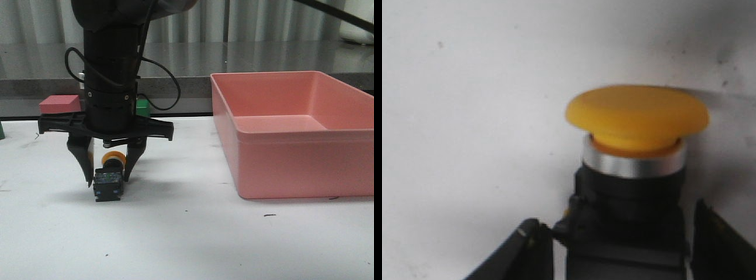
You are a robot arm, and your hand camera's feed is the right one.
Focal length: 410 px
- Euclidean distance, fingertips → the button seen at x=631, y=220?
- 1.4 centimeters
